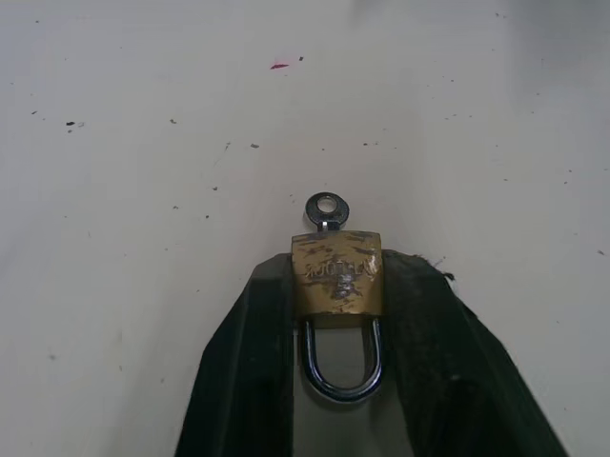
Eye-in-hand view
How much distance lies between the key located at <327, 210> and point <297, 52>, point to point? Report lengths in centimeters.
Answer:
7.6 cm
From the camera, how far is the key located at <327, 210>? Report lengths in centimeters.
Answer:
10.7 cm
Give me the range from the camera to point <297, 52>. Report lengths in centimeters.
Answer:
14.6 cm
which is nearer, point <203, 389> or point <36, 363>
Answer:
point <203, 389>
